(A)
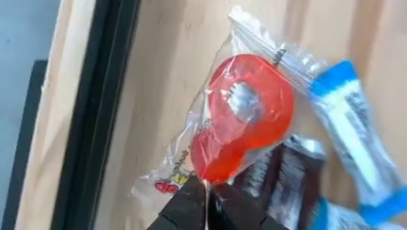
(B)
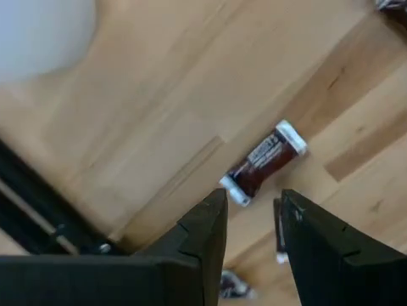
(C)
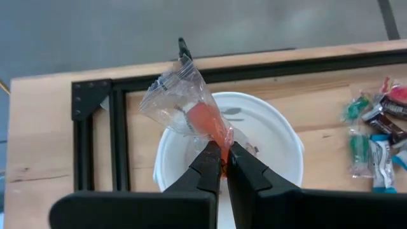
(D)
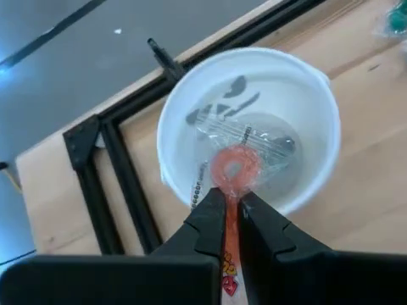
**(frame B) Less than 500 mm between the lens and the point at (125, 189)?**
Yes

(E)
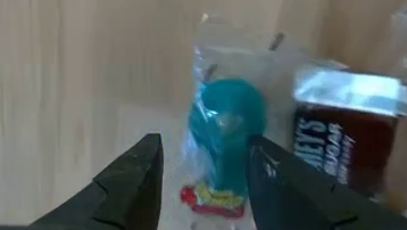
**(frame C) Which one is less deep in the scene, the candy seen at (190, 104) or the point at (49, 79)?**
The candy seen at (190, 104) is closest.

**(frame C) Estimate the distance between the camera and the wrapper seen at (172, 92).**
Close to 117 mm.

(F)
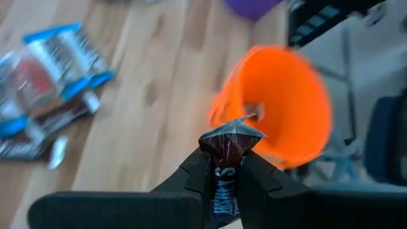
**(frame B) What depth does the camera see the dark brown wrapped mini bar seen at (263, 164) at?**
Somewhere near 231 mm.

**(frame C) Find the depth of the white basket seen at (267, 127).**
250 mm, roughly.

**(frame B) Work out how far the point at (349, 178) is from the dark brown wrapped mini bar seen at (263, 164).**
Straight line: 74 mm.

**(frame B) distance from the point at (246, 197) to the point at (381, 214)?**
Roughly 119 mm in a straight line.

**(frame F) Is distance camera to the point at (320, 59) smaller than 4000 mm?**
Yes

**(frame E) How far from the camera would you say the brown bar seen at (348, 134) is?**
The camera is 114 mm from the brown bar seen at (348, 134).

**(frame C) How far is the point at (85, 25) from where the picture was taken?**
It's roughly 1256 mm from the lens.

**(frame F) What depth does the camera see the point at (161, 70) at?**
Looks like 322 mm.

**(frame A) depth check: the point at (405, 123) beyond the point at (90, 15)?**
Yes

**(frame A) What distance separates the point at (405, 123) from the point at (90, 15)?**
approx 193 mm

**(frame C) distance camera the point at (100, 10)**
It's 1277 mm away.

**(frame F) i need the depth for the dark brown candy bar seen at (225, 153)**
About 85 mm from the camera.

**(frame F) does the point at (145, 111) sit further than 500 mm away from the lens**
No

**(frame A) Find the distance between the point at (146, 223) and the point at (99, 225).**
Roughly 27 mm.

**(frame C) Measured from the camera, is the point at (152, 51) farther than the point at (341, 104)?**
Yes

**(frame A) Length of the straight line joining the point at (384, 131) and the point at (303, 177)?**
Just about 61 mm.

